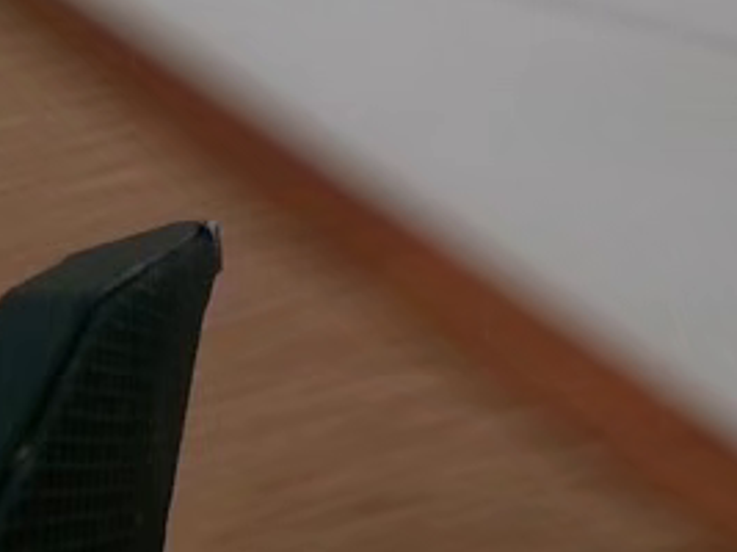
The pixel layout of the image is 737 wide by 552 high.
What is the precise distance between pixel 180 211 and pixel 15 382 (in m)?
0.128

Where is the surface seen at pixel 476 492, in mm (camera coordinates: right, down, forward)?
(15, 30, 157)

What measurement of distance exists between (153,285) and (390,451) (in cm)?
8.0

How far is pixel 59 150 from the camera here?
0.685 ft

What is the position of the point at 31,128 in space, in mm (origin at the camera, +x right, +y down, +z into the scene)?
(-64, -29, 213)

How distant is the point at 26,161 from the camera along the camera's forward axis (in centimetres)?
20.7

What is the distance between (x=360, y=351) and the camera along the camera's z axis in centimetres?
17.5

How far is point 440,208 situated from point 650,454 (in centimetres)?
6.4

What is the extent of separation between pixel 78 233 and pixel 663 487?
10.7cm

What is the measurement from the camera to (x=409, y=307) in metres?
0.180

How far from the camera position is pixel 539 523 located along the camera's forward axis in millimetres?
153

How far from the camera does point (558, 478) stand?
158mm

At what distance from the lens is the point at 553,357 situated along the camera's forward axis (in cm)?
17.2

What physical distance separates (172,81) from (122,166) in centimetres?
2.6

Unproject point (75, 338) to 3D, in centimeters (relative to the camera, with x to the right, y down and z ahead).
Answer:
(-1.9, 0.4, 7.5)

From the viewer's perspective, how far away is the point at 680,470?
158 millimetres

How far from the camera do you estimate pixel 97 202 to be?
0.654ft

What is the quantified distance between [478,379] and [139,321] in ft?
0.305
